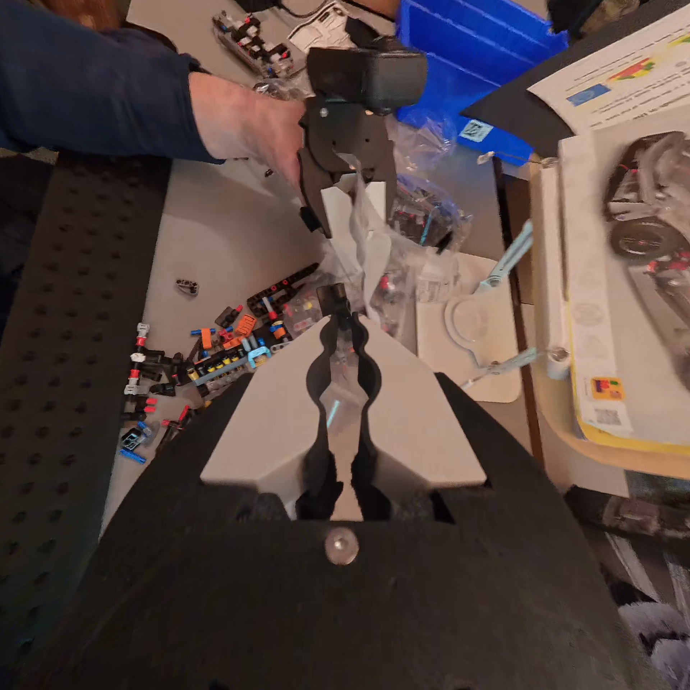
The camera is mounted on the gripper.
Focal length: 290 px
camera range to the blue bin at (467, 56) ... 54.2 centimeters
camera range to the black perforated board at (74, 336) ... 26.7 centimeters
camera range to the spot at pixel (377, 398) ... 8.5 centimeters
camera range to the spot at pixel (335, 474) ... 32.4 centimeters
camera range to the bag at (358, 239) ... 27.1 centimeters
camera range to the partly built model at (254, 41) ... 41.4 centimeters
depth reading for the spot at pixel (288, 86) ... 39.5 centimeters
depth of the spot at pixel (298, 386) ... 8.9 centimeters
